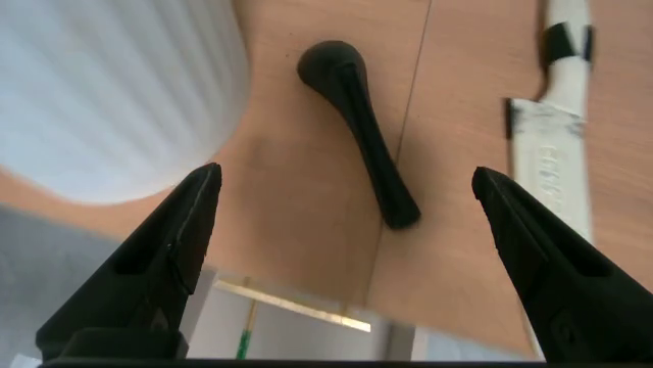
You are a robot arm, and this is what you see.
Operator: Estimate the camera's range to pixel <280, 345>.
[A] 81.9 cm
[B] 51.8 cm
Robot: B
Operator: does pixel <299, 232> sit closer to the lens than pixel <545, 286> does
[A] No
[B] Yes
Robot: A
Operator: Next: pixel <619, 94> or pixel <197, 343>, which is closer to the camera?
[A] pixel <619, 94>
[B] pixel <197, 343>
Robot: A
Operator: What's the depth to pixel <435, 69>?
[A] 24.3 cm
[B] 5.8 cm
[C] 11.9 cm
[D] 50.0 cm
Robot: A
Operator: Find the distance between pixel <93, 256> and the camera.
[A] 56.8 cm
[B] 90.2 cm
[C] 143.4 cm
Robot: B
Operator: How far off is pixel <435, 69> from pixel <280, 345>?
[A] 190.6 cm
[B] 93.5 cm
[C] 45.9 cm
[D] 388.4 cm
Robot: C
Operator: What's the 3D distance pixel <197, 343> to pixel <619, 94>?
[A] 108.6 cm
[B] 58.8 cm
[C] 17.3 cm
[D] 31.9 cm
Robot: B
